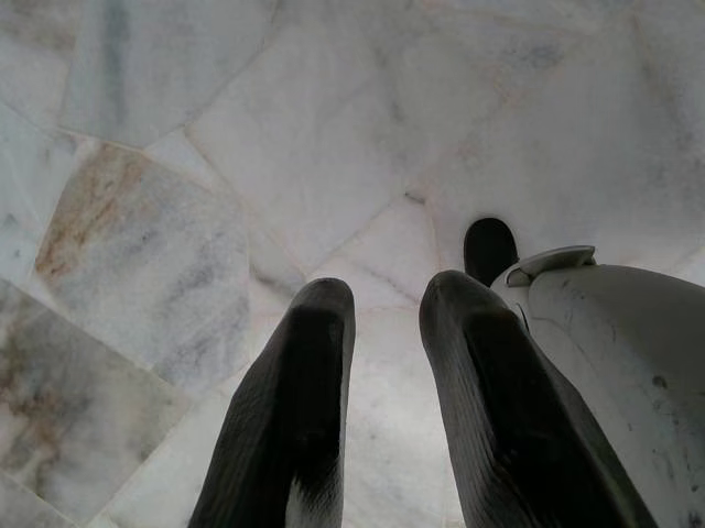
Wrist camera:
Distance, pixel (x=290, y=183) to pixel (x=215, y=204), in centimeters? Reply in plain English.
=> Around 12.9 centimetres.
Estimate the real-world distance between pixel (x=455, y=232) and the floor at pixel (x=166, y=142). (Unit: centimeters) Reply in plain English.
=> Looks like 48.0 centimetres.
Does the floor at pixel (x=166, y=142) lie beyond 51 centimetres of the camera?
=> Yes
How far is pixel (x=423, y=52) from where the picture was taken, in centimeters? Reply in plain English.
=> Roughly 64.2 centimetres from the viewpoint.
